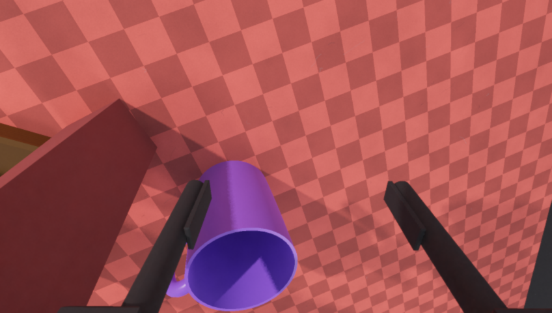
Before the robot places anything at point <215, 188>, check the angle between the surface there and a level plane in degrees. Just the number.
89
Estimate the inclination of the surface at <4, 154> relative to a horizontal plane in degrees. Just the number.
0
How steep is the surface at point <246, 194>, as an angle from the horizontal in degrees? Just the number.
89
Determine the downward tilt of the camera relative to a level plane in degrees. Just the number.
62
